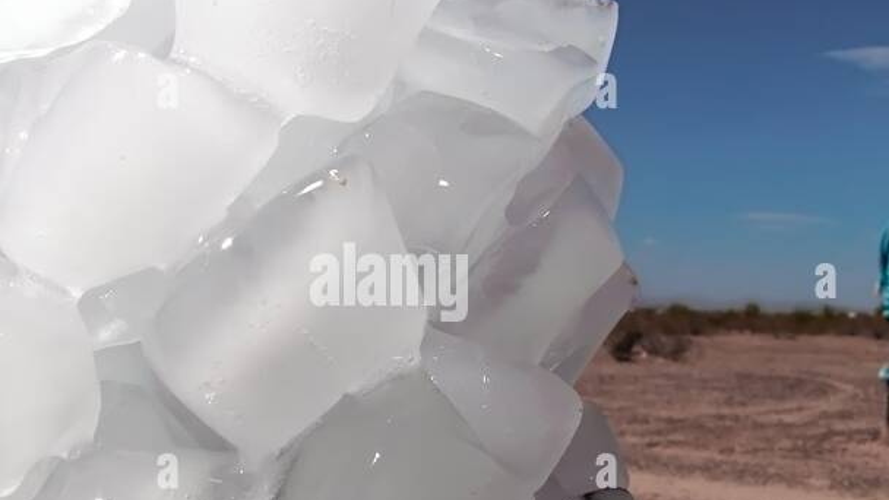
Euclidean the ice cube located at (285,315)–the cluster of ice cubes located at (239,236) - 1.3 centimetres
direct distance pixel (288,402)–pixel (217,291) - 1.6 centimetres
range to the cluster of ice cubes - 16.1 centimetres
the ice cube located at (285,315) depth - 15.6 centimetres
